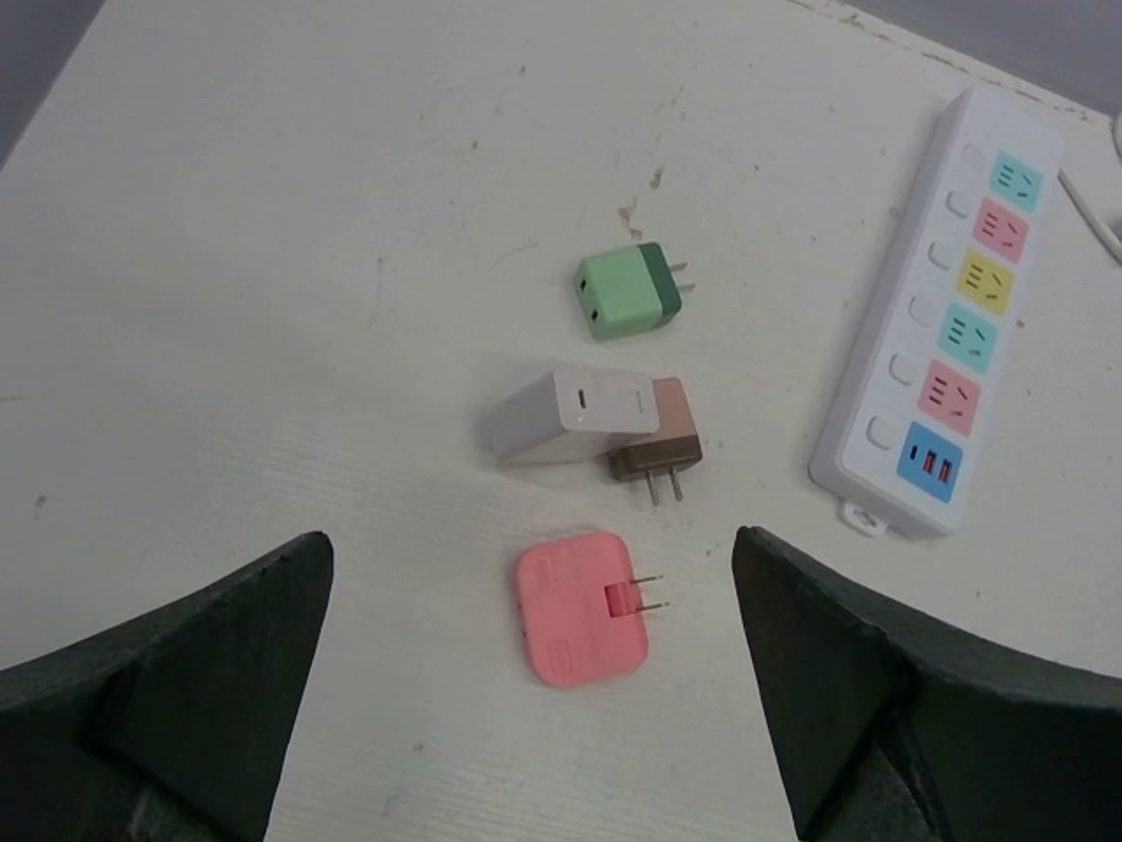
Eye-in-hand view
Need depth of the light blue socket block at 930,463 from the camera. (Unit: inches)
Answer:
14.1in
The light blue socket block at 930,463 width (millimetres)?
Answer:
33mm
